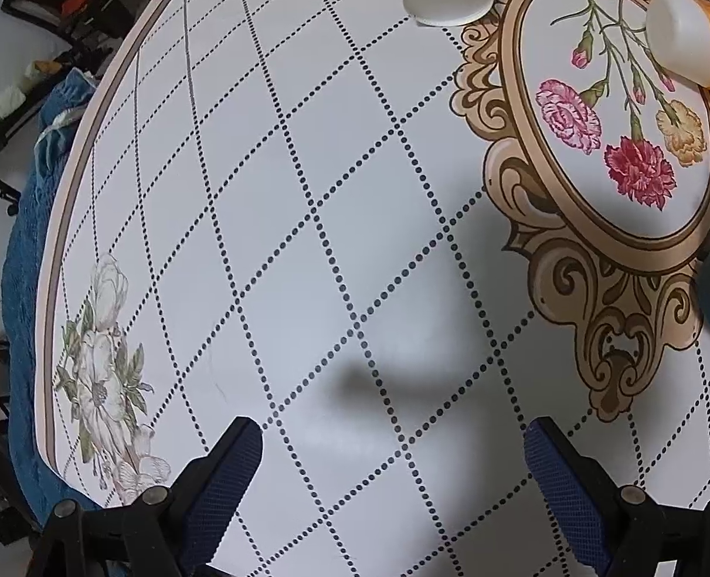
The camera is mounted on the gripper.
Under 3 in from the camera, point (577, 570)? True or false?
false
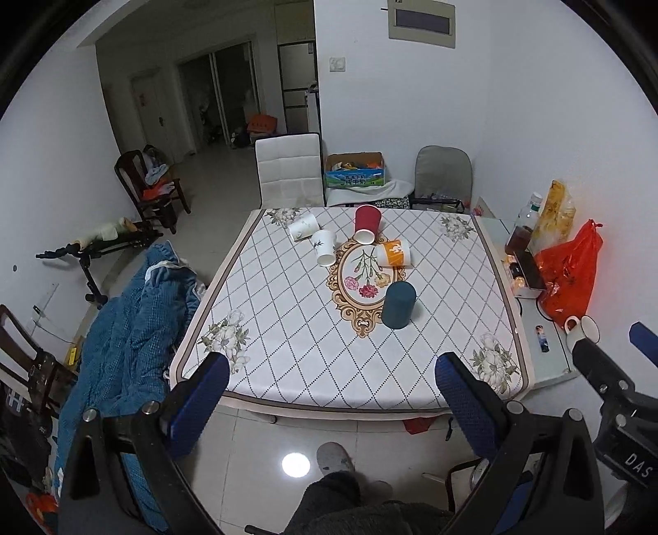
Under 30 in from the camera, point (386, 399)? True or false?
true
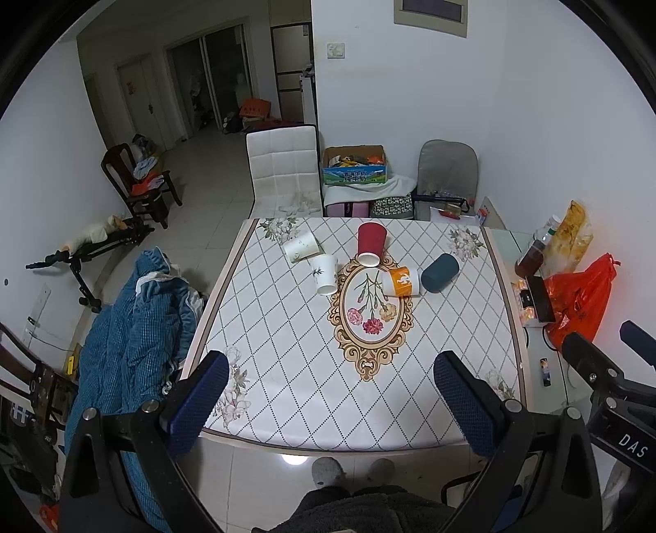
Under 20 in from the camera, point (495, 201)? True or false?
false
